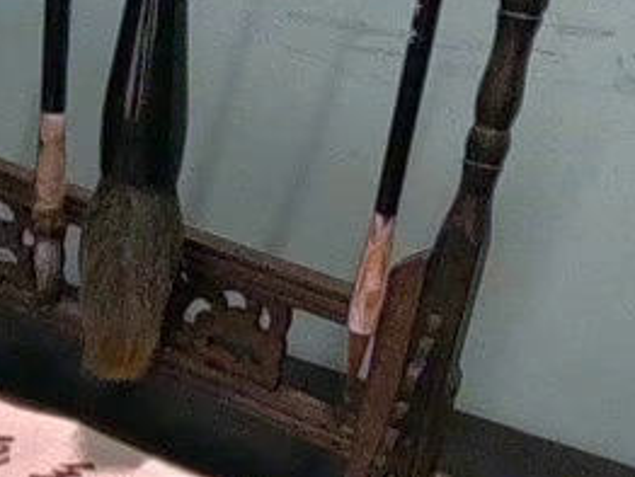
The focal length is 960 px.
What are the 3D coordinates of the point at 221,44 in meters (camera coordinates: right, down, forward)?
(-0.042, -0.085, 0.439)

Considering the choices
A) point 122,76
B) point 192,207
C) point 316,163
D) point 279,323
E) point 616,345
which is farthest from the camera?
point 192,207

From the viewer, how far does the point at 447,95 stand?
16.03 inches

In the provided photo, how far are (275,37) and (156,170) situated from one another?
0.504 ft

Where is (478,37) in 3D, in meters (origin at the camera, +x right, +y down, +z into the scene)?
(0.066, -0.081, 0.396)

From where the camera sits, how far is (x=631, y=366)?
0.409 meters

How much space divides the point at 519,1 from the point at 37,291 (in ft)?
0.672

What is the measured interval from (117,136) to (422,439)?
131mm

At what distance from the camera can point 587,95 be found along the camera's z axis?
1.270 feet

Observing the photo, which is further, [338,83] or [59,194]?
[338,83]

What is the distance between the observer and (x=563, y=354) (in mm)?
418

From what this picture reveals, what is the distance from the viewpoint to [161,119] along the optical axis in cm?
29.0

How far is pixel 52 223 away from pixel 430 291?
135mm

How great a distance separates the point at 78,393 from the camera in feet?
1.332

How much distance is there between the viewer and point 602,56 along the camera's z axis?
38.1 centimetres

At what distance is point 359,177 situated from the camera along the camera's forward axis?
0.431 m

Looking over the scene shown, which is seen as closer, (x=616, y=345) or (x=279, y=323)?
(x=279, y=323)

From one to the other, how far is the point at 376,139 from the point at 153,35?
15.9cm

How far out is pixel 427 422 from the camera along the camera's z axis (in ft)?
0.954

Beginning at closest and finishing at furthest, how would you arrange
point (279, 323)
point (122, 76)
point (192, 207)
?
point (122, 76), point (279, 323), point (192, 207)

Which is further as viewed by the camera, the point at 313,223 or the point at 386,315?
the point at 313,223

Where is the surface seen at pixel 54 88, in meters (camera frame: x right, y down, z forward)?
(-0.083, -0.047, 0.316)

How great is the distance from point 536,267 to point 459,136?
6.6 cm
